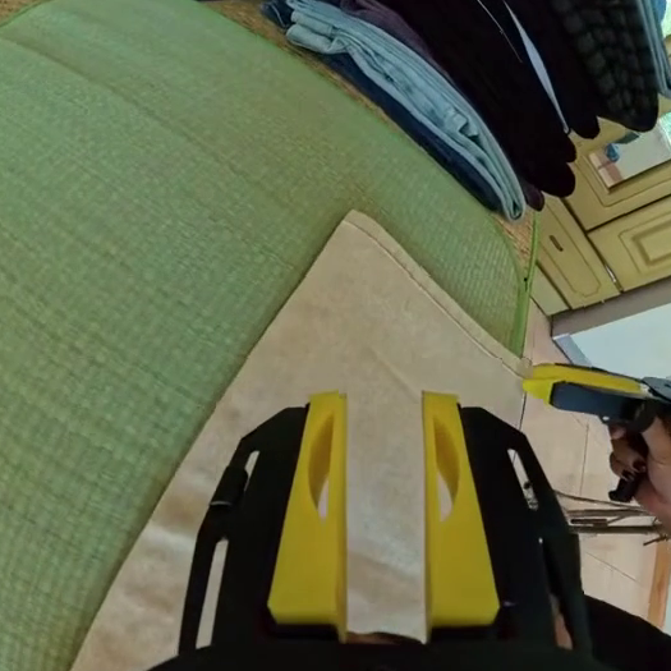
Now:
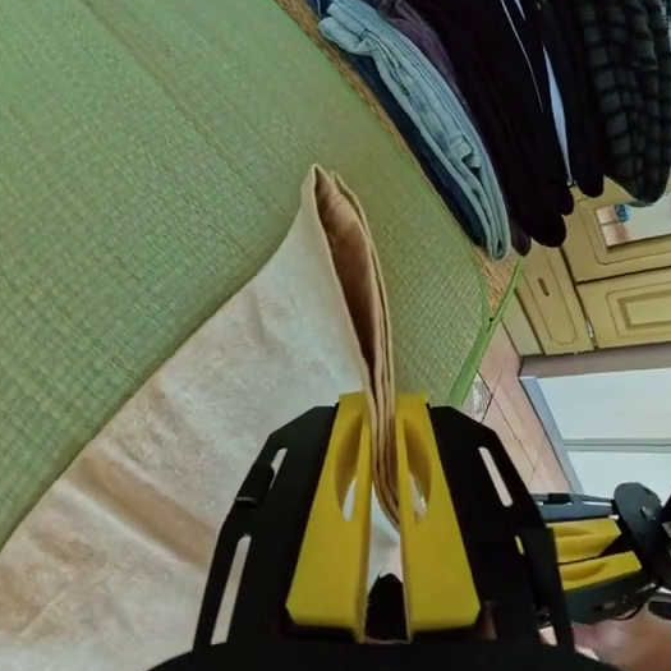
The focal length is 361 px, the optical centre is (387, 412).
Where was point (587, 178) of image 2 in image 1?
[581, 122]
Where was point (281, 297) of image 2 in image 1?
[329, 294]
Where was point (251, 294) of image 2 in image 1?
[302, 298]
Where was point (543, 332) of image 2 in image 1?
[566, 288]
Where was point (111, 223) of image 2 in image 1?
[144, 256]
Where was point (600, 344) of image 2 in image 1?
[624, 287]
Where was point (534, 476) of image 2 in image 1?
[588, 433]
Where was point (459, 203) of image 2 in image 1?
[467, 174]
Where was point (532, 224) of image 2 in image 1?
[540, 178]
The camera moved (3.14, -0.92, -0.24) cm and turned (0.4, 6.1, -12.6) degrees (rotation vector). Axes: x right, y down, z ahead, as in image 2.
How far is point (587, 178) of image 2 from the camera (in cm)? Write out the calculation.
Same point in image 1: (581, 122)
Lens distortion: too large to triangulate
Depth: about 37.6 cm
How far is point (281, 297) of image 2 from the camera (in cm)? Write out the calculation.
Same point in image 1: (329, 294)
Lens distortion: too large to triangulate
Depth: about 26.6 cm
